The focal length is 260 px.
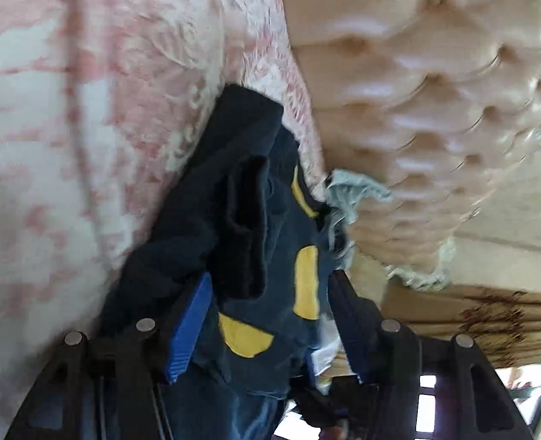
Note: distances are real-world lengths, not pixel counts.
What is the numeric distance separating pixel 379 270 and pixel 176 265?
3.713ft

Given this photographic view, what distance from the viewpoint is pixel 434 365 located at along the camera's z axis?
0.212 feet

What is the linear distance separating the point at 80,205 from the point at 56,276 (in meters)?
0.03

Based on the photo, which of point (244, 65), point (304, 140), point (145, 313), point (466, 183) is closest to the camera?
point (145, 313)

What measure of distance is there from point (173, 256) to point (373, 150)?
503 millimetres

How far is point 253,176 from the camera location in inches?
5.32

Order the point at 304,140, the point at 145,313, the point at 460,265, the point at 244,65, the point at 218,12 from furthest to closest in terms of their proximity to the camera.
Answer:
the point at 460,265
the point at 304,140
the point at 244,65
the point at 218,12
the point at 145,313

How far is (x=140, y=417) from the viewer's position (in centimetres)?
4.4

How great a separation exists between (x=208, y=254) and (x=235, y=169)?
0.05 m

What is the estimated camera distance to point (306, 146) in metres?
0.37

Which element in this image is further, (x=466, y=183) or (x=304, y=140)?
(x=466, y=183)

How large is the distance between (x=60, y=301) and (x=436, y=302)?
5.315ft

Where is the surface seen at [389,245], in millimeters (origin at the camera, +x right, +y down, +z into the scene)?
(470, 104, 963)

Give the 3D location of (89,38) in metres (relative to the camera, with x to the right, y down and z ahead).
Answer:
(-0.065, -0.064, 0.059)

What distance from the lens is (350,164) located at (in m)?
0.56

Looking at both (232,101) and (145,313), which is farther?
(232,101)

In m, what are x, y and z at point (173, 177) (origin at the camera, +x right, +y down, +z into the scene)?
(-0.051, -0.022, 0.130)

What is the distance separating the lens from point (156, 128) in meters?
0.11

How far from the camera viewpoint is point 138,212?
108 millimetres

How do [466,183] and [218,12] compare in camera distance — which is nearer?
[218,12]

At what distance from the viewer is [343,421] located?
251 mm

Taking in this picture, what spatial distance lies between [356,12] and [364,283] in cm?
95.1

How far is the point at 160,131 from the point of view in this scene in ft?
0.36
